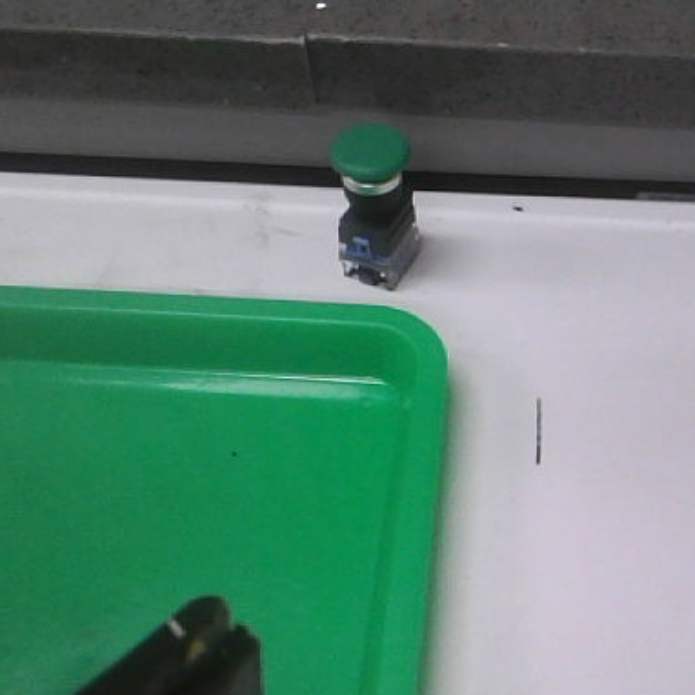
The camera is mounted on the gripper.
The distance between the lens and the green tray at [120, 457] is 15.7 in.
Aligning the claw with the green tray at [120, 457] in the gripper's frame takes 6.5 in to the left and 3.5 in down.
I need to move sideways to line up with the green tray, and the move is 6.5 in to the left.
